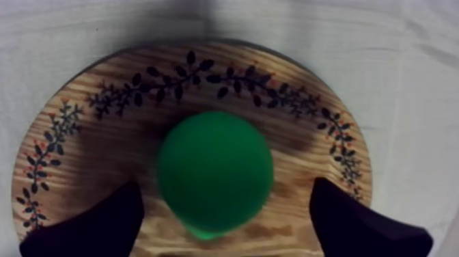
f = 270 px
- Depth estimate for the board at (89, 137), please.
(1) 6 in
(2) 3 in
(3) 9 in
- 1
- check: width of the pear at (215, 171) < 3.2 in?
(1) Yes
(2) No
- 1
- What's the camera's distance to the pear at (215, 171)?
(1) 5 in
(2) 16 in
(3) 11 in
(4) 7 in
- 1
